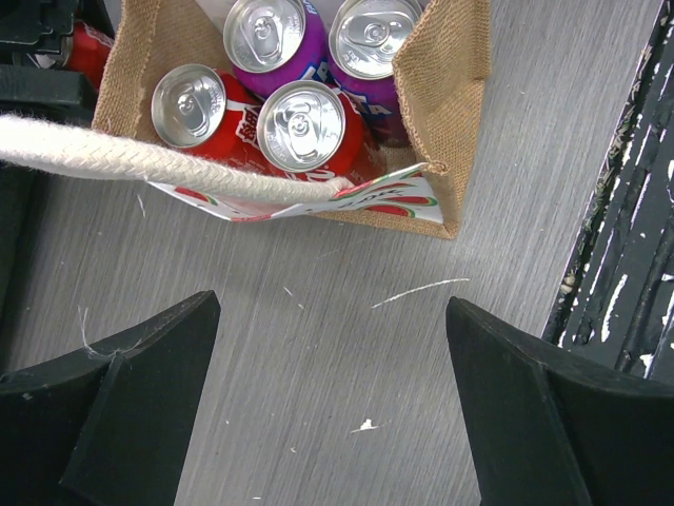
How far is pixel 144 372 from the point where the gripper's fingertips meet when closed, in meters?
0.07

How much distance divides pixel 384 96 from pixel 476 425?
0.18 metres

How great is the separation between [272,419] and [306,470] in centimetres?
5.2

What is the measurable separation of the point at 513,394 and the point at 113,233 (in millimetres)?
414

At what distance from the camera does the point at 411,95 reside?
20.2 cm

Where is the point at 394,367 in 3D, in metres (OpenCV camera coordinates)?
(0.046, 0.090, 0.331)

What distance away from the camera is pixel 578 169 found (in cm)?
30.2

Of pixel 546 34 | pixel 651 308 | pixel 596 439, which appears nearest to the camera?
pixel 596 439

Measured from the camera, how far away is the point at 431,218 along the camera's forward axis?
30.9 centimetres

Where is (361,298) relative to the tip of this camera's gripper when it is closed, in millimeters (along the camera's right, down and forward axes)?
(22, 19, 191)

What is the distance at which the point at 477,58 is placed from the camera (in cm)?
28.7

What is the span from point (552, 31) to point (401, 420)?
0.32 m

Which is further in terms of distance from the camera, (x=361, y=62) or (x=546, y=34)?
(x=546, y=34)

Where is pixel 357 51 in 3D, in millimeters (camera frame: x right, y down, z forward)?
(11, -114, 230)

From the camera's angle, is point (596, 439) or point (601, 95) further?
point (601, 95)

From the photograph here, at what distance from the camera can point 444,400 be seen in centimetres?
32.0

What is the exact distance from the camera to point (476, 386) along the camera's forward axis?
0.387ft

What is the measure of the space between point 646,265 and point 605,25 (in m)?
0.18

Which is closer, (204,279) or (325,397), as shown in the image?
(325,397)

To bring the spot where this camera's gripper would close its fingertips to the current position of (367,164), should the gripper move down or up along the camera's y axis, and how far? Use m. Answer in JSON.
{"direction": "up", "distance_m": 0.075}

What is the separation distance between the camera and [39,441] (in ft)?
0.20

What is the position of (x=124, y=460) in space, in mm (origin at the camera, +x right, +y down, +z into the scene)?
(-44, 43, 85)

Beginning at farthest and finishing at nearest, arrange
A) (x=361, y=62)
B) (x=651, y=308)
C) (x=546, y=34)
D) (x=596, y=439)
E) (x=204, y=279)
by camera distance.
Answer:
(x=204, y=279), (x=546, y=34), (x=651, y=308), (x=361, y=62), (x=596, y=439)

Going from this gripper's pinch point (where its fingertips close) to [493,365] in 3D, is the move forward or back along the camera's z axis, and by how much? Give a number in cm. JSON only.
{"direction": "back", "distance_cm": 4.4}

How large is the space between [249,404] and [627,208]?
13.28 inches

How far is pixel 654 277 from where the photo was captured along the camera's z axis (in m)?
0.28

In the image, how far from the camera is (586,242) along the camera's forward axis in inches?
11.76
